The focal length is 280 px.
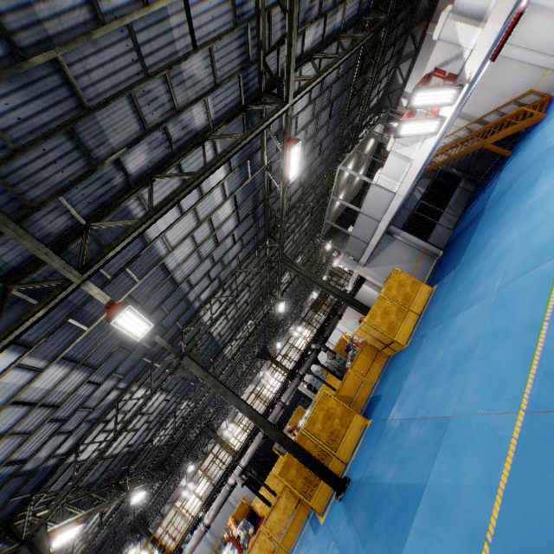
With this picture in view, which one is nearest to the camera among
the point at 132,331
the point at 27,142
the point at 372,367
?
the point at 27,142

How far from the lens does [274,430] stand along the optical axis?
35.7ft

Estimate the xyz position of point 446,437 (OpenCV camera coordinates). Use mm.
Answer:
(3809, 3614, 6234)

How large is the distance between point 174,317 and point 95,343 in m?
3.52

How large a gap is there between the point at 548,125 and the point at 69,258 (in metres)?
20.1

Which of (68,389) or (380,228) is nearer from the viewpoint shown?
(68,389)

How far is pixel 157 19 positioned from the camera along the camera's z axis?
534cm

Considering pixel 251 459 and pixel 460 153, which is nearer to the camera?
pixel 251 459

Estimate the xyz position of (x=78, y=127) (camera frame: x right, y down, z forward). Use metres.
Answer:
(-3.72, -2.80, 5.19)

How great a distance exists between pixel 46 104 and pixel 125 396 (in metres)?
11.4

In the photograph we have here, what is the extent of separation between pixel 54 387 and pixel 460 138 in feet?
78.9

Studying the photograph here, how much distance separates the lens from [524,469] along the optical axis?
4.05 meters

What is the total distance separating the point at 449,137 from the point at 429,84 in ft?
47.0

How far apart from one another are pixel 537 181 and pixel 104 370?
674 inches

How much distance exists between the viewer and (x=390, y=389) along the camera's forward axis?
11.8m

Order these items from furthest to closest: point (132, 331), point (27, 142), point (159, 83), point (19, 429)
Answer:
point (19, 429)
point (132, 331)
point (159, 83)
point (27, 142)

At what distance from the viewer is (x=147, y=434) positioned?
54.6ft

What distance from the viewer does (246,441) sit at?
1652cm

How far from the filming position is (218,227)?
1102 cm

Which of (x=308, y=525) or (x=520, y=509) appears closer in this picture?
(x=520, y=509)

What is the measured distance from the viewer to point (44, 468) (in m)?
9.94

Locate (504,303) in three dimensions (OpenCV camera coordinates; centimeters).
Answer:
(600, 70, 732)

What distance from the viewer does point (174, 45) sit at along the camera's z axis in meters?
5.87
